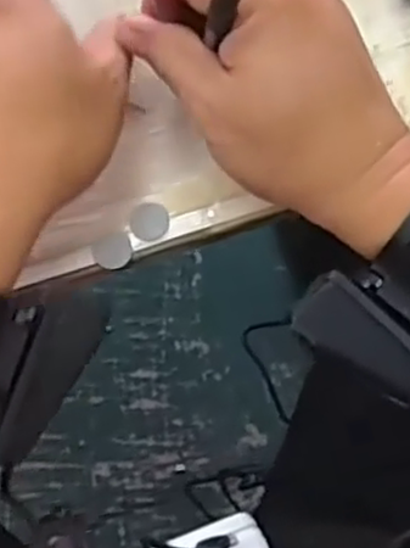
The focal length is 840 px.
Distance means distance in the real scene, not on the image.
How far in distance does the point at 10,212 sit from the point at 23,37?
67mm

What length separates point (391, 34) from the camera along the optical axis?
0.398 meters

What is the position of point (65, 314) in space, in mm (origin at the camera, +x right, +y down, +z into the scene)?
(-57, 16, 343)

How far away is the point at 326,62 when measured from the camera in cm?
31.0

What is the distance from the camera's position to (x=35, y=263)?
14.81 inches

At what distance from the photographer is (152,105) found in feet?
1.291

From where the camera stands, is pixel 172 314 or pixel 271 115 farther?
pixel 172 314

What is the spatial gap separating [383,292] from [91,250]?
13.3 cm

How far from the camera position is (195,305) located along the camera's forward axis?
112.9cm

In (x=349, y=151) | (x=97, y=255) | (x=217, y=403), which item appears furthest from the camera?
(x=217, y=403)

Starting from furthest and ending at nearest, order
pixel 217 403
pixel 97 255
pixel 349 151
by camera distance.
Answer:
1. pixel 217 403
2. pixel 97 255
3. pixel 349 151

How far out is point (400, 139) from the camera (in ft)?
1.071

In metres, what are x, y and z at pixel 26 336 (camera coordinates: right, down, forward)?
(-0.069, 0.024, 0.324)

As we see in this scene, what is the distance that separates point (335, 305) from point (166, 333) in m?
0.812

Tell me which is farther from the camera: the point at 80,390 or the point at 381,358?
the point at 80,390

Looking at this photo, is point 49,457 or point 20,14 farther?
point 49,457

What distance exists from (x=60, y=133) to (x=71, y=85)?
0.019m

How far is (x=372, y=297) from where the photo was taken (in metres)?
0.327

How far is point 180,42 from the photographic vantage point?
334mm

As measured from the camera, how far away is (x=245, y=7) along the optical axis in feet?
1.016

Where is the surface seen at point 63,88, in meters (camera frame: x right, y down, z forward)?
(-0.053, -0.070, 0.313)

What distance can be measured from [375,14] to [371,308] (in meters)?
0.160
